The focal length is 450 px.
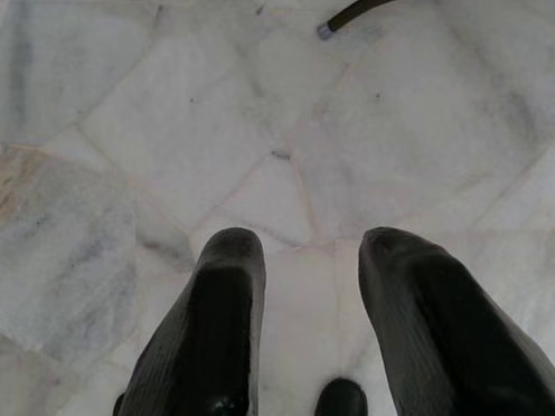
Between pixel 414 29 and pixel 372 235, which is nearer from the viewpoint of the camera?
pixel 372 235

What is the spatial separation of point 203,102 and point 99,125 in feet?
0.667

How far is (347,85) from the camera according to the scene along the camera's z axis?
0.763 metres

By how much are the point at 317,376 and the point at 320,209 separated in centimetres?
25.1

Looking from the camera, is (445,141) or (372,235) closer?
(372,235)

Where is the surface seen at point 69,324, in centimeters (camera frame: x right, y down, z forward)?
(-34.7, 19.6, 73.6)

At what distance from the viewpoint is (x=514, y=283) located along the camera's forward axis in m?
0.649

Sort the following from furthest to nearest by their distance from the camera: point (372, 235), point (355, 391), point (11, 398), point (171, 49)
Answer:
1. point (171, 49)
2. point (11, 398)
3. point (355, 391)
4. point (372, 235)

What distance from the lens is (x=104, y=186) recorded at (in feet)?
2.593

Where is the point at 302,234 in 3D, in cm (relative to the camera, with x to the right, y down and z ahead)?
(3.9, 4.2, 71.2)

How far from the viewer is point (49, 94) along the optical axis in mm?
866

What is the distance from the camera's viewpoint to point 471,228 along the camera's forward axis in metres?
0.676

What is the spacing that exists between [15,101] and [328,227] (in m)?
0.668

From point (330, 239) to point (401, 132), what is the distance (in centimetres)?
20.6

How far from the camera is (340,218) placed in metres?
0.709

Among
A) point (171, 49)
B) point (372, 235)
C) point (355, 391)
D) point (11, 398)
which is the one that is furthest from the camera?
point (171, 49)

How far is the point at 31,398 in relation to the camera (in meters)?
0.717

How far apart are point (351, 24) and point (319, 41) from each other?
0.207 feet

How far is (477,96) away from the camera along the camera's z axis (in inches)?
28.61

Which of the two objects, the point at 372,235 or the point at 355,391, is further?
the point at 355,391

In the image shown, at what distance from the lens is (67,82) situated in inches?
34.10

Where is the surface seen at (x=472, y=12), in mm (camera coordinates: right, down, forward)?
(325, -325, 771)

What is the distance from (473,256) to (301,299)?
25.9cm
